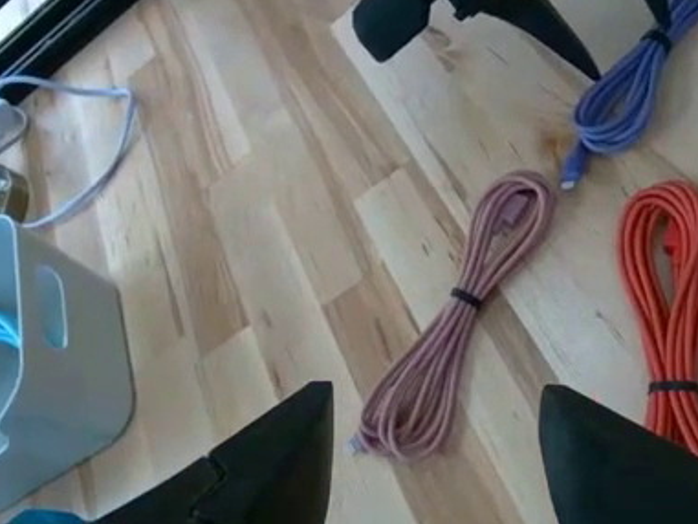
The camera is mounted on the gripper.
- Side offset from my fingertips to the white bin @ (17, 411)? In m, please.
- Left: 0.201 m.
- The white bin: how far in front of the fingers, along the direction the hand points? In m, please.
- 0.165 m.
